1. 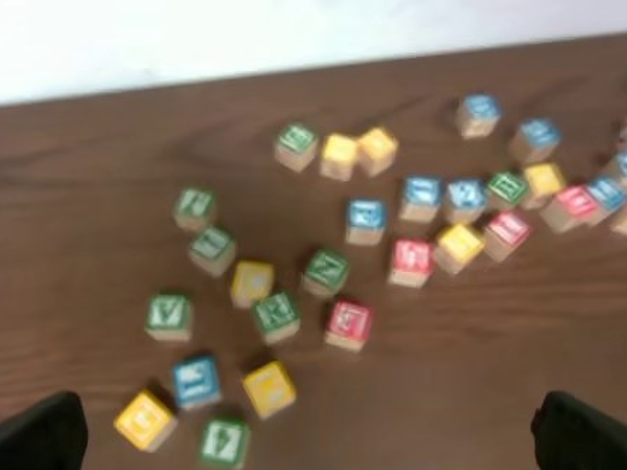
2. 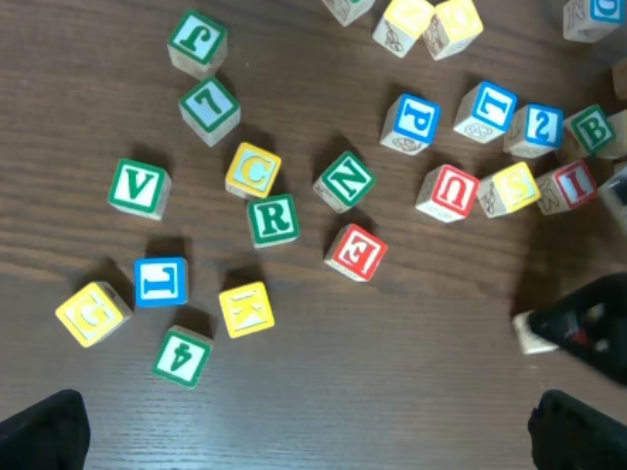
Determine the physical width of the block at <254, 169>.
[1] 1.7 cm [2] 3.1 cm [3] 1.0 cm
[2]
